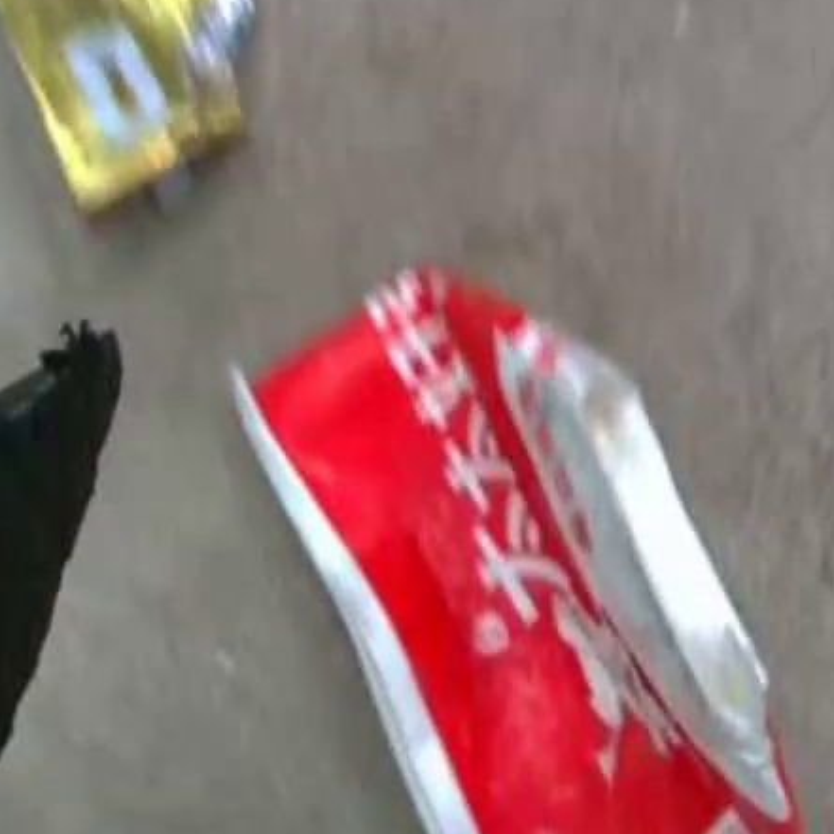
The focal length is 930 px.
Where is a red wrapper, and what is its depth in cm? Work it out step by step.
Location: (536, 594)
Edge pixels: (379, 711), (710, 562)
Span in the image = √((710 - 379)² + (711 - 562)²) = 363 px
True span ≈ 8.4 cm
Distance from the camera = focal length × true span / span in the image = 930 × 8.4 / 363 = 21.5 cm
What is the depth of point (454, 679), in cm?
22.9
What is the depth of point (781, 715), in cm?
25.0
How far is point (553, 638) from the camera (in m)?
0.230
